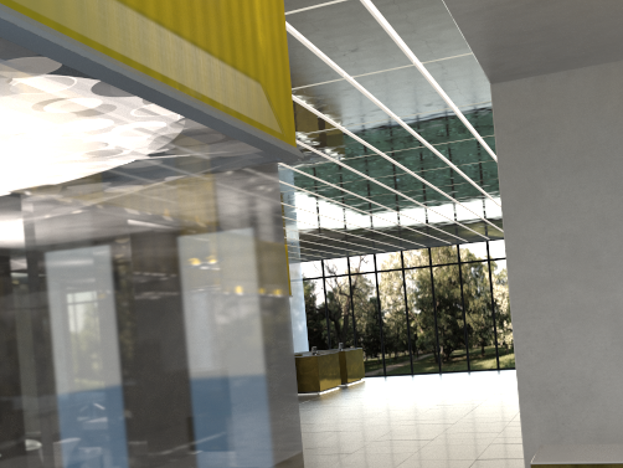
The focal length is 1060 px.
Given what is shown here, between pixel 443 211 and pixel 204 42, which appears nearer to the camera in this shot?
pixel 204 42

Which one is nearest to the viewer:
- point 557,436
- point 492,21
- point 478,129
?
point 492,21

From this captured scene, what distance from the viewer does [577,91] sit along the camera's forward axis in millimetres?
14296

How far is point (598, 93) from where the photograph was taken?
14241mm

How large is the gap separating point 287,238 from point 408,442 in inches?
682

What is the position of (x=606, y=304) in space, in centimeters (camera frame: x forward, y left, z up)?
(1406, -321, -88)

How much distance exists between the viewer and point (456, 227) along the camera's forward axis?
43.9m

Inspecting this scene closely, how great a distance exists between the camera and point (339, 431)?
27.4 m

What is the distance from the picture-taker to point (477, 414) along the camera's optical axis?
30.4 metres

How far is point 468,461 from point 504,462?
639 mm

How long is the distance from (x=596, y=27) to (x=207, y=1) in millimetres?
6639

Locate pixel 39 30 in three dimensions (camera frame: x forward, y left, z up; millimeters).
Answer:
(4268, 1063, 835)

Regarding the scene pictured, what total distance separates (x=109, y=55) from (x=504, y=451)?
59.1 feet

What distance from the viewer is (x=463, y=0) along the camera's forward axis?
1054 centimetres

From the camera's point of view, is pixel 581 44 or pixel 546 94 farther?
pixel 546 94

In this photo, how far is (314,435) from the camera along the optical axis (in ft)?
87.9

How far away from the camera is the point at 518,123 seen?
567 inches

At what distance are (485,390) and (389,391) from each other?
388 cm

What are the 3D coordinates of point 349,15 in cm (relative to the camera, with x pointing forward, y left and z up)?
(1241, -32, 232)

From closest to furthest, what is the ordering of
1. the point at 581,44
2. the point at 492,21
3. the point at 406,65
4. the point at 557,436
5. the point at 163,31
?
the point at 163,31, the point at 492,21, the point at 581,44, the point at 557,436, the point at 406,65

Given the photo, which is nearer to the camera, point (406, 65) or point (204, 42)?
point (204, 42)

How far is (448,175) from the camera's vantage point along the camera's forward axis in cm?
2756

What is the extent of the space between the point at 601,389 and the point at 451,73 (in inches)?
188
